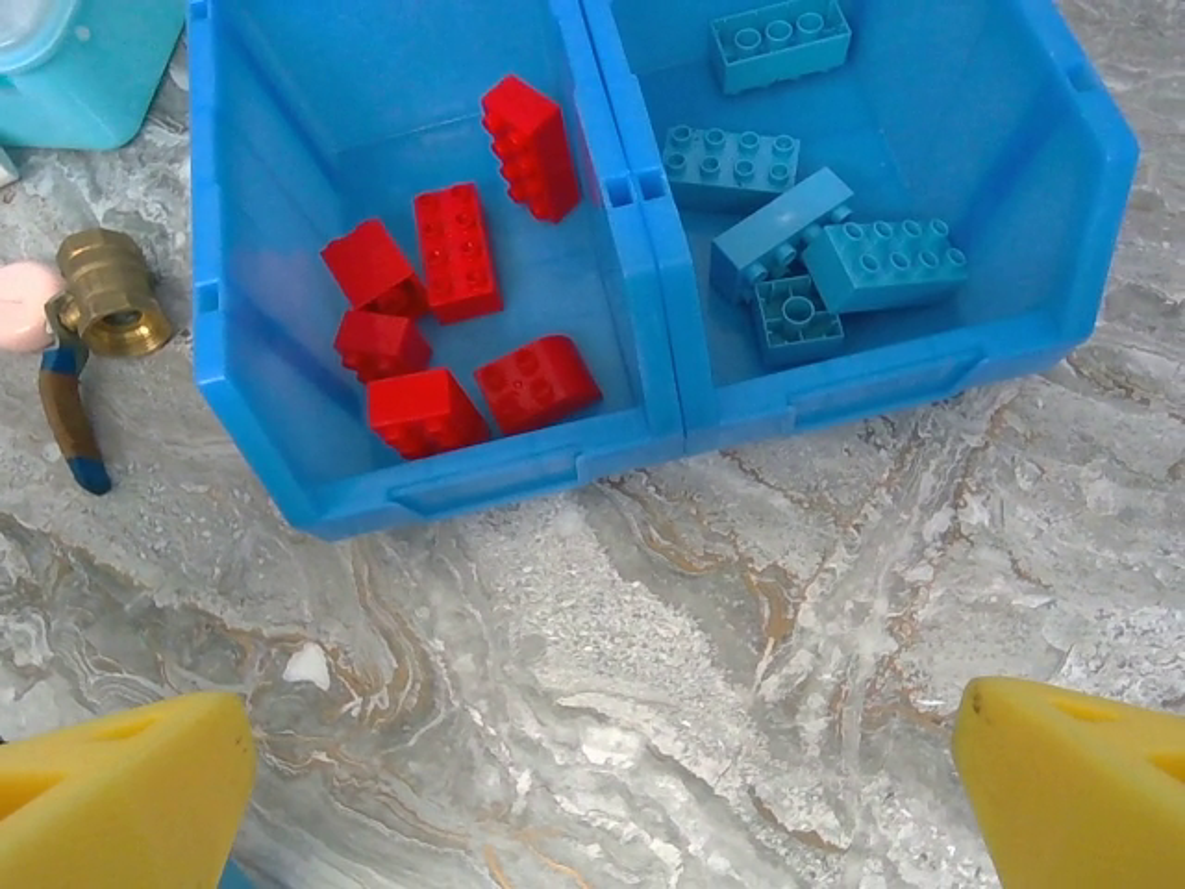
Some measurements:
<question>A tight bounding box around the brass fitting must grow to also include the light blue brick at column 754, row 250. Which side edge has to be pushed outward, the right or left one?</question>
<answer>right</answer>
<question>After turning the printed photo 180 degrees, which side of the brass fitting is the light blue brick at column 754, row 250 on, left or right?</question>
<answer>left</answer>
<question>Suppose a camera move to centre the blue bin at column 969, row 115 is too large. Which side of centre will the blue bin at column 969, row 115 end up on, right or left?</question>
<answer>left</answer>
